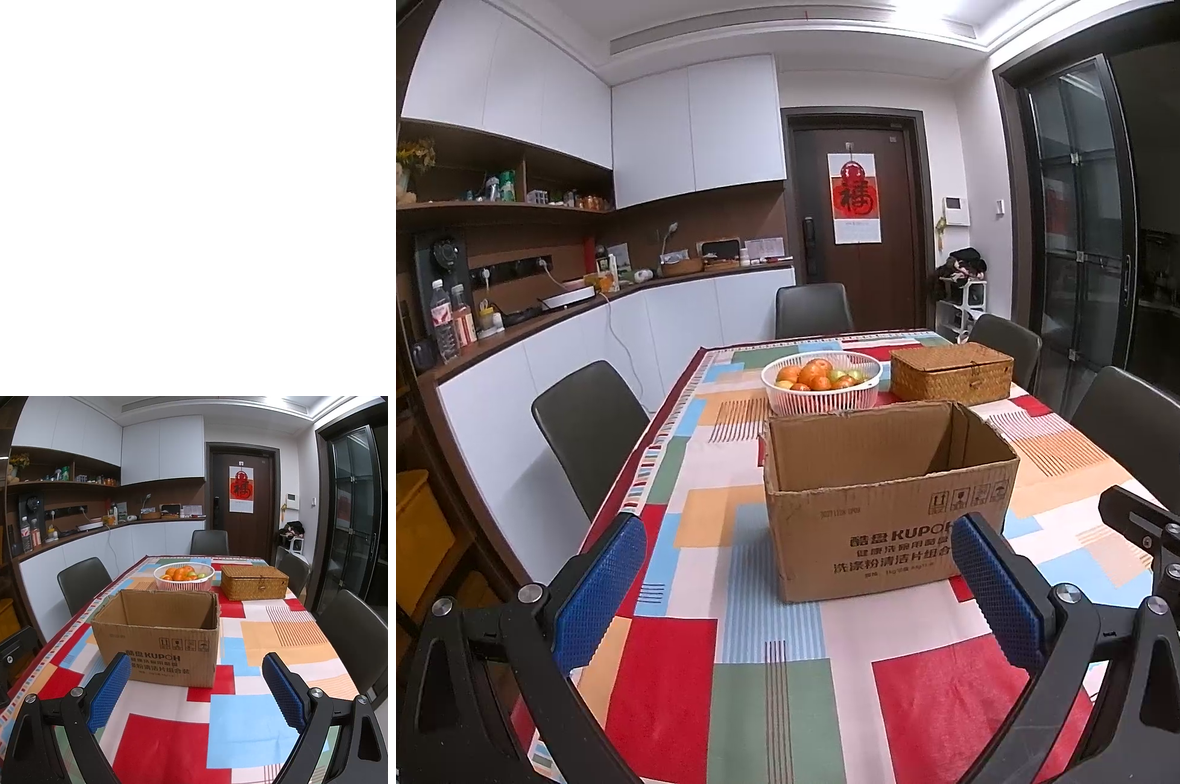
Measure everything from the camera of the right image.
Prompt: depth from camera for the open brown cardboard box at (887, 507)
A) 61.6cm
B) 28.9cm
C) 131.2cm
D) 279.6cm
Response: B) 28.9cm

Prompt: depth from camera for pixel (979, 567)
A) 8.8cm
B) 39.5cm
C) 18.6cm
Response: A) 8.8cm

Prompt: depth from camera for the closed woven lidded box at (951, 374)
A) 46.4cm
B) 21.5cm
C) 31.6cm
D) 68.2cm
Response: D) 68.2cm

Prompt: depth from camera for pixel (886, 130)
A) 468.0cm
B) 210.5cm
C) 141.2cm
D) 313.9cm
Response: B) 210.5cm

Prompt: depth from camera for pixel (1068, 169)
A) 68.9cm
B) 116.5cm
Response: B) 116.5cm

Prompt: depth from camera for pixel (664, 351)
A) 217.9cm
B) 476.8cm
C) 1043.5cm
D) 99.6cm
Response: A) 217.9cm

